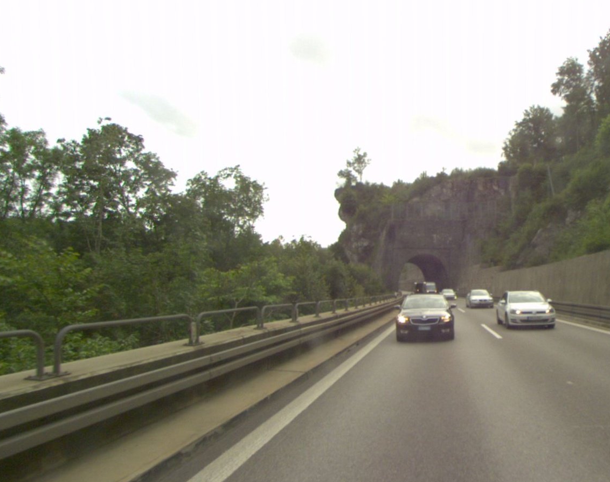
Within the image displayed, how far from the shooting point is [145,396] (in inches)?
207

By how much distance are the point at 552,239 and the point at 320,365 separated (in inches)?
1551

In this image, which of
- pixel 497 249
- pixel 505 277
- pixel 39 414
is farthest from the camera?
pixel 497 249

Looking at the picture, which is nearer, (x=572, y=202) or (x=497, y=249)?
(x=572, y=202)

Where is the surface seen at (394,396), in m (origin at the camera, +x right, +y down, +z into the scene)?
(1.40, 2.43, 7.39)

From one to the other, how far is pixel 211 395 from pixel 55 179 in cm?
3953

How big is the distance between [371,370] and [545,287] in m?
23.5

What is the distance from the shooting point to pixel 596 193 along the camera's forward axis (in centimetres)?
3795

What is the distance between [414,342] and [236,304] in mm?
14402

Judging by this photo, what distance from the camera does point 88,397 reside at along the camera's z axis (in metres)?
4.77

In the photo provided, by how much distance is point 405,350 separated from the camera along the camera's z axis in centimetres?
1286

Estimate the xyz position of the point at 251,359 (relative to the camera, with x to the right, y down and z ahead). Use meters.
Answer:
(-0.73, 1.82, 7.79)

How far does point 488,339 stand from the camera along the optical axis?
14336mm

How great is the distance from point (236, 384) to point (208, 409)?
94 cm

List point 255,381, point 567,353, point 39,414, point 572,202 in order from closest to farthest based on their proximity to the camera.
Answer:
point 39,414
point 255,381
point 567,353
point 572,202

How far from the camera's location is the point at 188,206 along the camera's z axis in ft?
136

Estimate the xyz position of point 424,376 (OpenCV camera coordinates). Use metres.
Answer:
(2.26, 2.54, 8.81)

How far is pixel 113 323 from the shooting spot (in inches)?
913

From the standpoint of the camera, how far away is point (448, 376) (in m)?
8.63

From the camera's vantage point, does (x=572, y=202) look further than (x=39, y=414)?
Yes

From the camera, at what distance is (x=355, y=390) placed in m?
8.07

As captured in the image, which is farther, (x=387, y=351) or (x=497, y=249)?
(x=497, y=249)

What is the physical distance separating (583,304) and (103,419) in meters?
21.6
